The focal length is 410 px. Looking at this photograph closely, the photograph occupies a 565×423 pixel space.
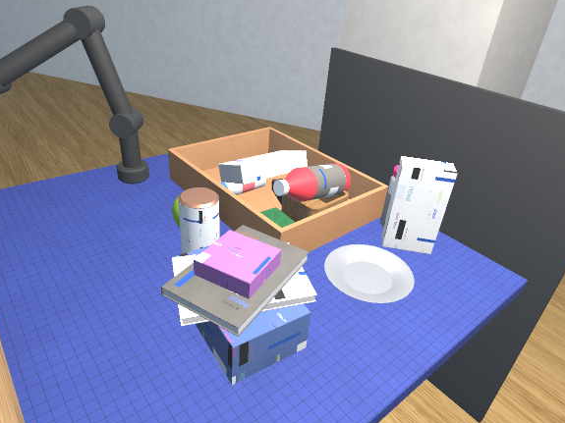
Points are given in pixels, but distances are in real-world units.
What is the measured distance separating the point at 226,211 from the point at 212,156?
0.25m

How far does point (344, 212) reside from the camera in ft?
2.58

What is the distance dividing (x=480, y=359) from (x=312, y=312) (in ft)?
2.70

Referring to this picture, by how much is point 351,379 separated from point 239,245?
0.23 meters

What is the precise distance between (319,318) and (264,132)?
0.60m

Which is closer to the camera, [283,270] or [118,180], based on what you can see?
[283,270]

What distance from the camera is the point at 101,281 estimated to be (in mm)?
663

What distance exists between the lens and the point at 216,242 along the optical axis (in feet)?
1.85

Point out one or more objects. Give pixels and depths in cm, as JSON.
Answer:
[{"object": "box", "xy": [237, 263], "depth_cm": 52.9}, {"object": "can", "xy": [198, 218], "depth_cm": 65.8}, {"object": "plate", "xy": [368, 273], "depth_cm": 72.1}]

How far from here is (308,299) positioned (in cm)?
55.2

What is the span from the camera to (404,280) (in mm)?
698

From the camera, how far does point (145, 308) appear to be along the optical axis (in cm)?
61.9

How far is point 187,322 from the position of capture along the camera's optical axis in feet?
1.66

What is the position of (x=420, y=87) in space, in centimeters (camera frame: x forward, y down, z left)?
(109.6, -33.6, -37.3)

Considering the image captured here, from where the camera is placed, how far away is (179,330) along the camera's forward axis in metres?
0.59

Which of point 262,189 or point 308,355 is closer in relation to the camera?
point 308,355

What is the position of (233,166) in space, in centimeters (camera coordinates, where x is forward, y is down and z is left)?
(82.0, -9.1, 9.8)

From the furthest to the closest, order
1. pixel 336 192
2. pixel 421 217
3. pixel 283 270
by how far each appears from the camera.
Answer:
pixel 336 192
pixel 421 217
pixel 283 270
